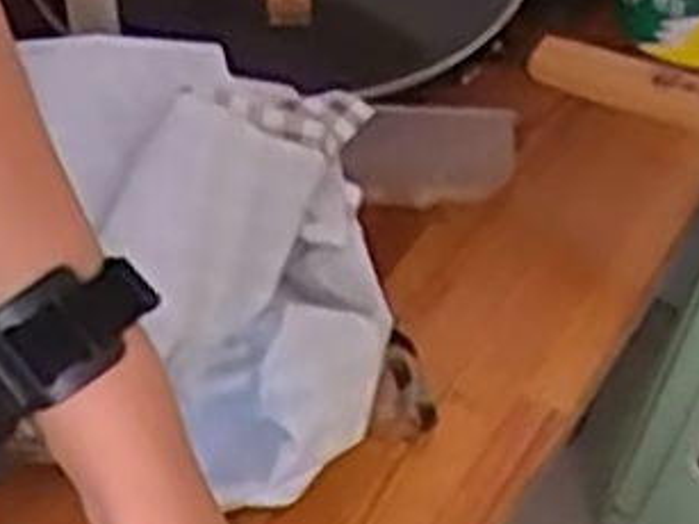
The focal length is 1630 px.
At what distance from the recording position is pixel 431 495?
88.4 cm

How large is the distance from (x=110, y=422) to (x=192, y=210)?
29.6 centimetres

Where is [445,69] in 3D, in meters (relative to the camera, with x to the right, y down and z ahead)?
(0.059, -0.118, 0.997)

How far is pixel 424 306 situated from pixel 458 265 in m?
0.04

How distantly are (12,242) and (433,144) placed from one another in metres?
0.50

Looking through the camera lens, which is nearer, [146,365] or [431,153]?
[146,365]

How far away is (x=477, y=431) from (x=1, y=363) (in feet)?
1.42

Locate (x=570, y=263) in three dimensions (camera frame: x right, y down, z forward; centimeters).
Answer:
(13.5, 0.1, 98.8)

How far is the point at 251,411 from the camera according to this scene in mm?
801

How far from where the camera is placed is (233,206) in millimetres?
799

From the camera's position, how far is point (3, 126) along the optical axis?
508 millimetres

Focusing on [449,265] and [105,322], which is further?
[449,265]

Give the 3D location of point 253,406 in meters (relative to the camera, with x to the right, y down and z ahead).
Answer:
(-0.047, 0.071, 0.801)

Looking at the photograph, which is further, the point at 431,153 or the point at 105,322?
the point at 431,153

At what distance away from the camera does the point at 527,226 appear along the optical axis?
1.00m

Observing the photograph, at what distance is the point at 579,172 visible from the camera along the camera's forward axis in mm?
1028

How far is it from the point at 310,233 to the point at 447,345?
14.6cm

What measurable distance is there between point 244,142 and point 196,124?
2.6cm

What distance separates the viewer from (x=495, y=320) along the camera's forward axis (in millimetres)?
957

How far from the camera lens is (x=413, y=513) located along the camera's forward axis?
872 mm

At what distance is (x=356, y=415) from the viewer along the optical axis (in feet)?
2.65
